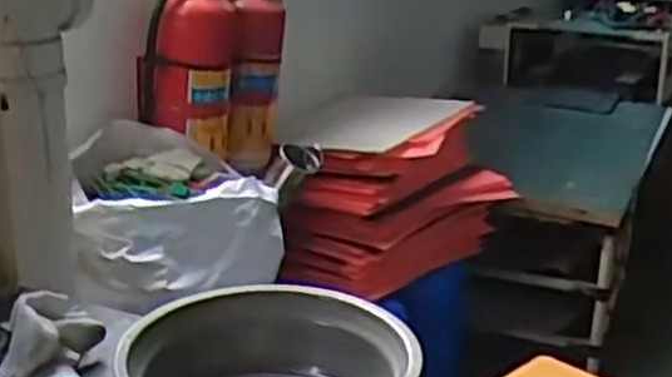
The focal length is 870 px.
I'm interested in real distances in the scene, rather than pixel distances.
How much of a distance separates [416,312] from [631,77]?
1300mm

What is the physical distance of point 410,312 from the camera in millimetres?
1866

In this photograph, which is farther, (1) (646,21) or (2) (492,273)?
(1) (646,21)

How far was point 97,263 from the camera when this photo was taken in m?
1.094

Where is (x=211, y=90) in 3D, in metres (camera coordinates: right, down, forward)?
(-0.197, -0.154, 1.364)

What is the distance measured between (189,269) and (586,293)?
51.13 inches

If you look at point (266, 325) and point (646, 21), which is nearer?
point (266, 325)

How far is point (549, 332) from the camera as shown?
2.139 metres

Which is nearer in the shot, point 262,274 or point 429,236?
point 262,274

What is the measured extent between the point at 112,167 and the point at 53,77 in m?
0.352

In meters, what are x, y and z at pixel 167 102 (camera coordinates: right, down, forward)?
(-0.266, -0.136, 1.358)

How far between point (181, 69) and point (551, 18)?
1615 millimetres

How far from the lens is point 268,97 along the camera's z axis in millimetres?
1486

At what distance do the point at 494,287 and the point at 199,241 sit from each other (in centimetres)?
113.2

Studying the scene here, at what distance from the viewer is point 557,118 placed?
92.16 inches

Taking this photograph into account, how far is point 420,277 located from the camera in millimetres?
1938

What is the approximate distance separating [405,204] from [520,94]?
84.1 cm

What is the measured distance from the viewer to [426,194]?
1791mm

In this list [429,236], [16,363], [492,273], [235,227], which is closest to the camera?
[16,363]

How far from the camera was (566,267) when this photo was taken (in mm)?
2115

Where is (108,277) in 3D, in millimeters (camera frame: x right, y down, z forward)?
(-291, 114, 1102)

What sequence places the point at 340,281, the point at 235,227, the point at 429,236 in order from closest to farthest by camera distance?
the point at 235,227 < the point at 340,281 < the point at 429,236

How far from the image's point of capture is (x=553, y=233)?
2065mm
